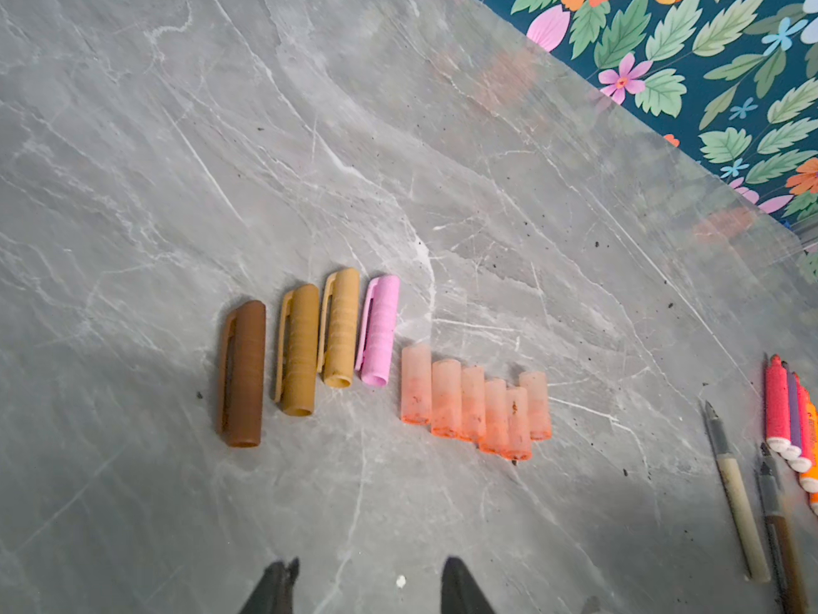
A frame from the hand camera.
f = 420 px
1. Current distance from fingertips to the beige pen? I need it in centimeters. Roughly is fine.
36
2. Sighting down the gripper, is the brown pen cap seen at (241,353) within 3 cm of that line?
no
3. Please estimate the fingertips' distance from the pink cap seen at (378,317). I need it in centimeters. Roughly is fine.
13
